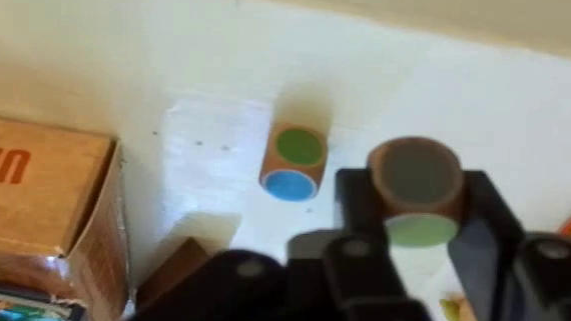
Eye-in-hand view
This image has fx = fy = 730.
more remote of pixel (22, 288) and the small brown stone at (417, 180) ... pixel (22, 288)
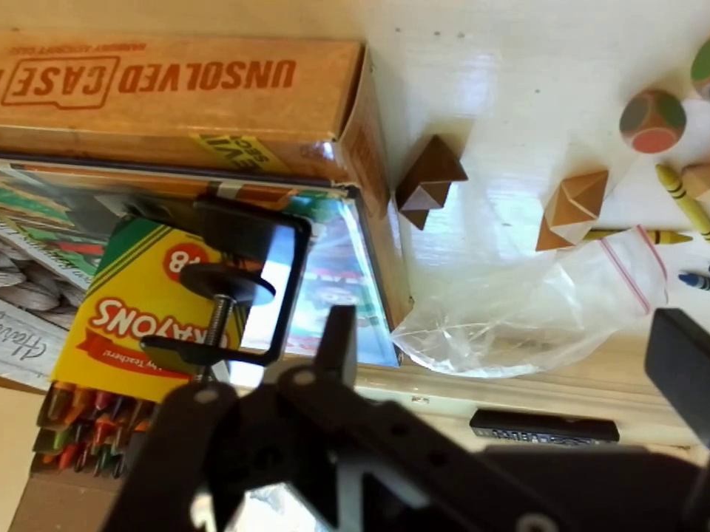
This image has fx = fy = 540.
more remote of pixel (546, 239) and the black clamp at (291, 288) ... pixel (546, 239)
